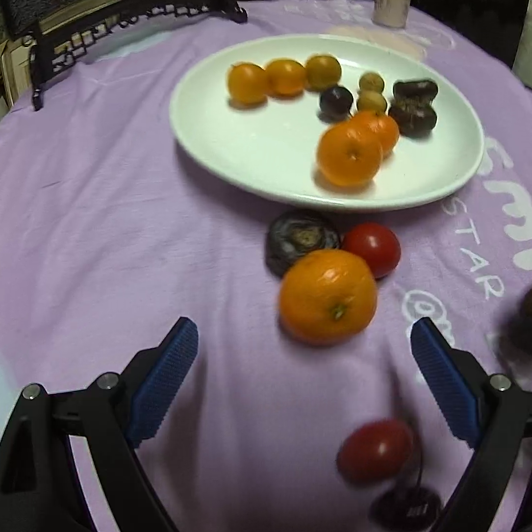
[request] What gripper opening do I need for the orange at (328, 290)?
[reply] 0.043 m
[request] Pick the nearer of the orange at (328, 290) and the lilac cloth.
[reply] the orange
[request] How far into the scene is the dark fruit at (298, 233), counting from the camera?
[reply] 0.158 m
